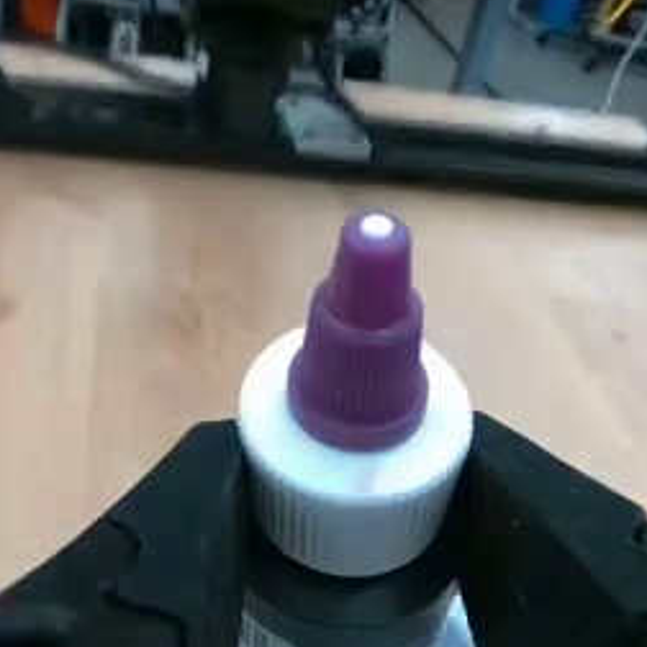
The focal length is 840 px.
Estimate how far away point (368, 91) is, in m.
0.663
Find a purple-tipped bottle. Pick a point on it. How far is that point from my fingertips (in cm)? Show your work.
Where the fingertips would meet: pixel (347, 446), depth: about 10.9 cm
Purple-tipped bottle: pixel (358, 391), depth: about 8.6 cm
Forward = object depth - fingertip depth = 8.6 - 10.9 = -2.3 cm
Right of the fingertips: about -0.1 cm
Down from the fingertips: about -1.0 cm
Total distance = sqrt(forward^2 + right^2 + down^2) = sqrt((-2.3)^2 + (-0.1)^2 + (-1.0)^2) = 2.5 cm
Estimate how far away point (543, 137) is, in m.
0.614
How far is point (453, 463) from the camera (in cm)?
9.1
